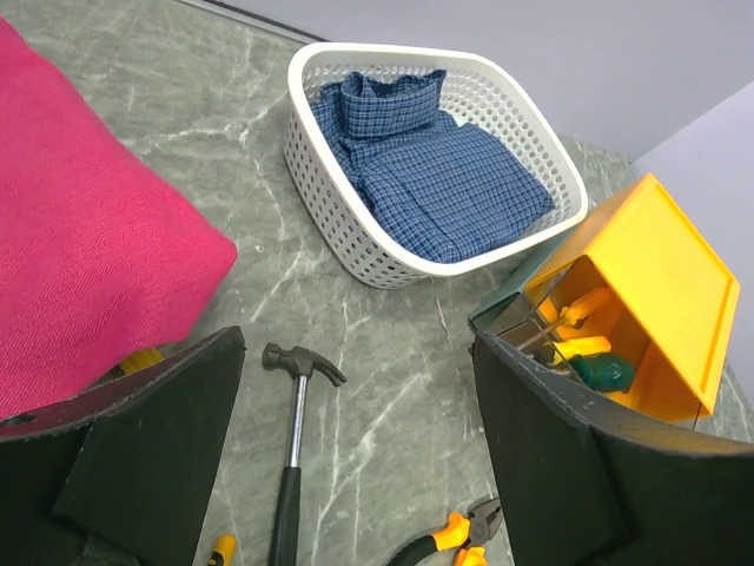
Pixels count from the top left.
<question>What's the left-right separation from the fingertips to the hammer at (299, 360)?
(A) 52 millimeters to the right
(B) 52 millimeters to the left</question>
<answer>(B) 52 millimeters to the left</answer>
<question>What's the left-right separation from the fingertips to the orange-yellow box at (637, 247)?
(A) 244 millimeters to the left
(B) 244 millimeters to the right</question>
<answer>(B) 244 millimeters to the right</answer>
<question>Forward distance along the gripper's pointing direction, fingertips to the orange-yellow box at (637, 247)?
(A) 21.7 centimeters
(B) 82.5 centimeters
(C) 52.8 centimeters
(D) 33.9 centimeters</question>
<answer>(A) 21.7 centimeters</answer>
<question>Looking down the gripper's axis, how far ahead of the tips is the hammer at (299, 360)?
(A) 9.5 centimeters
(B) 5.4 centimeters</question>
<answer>(A) 9.5 centimeters</answer>
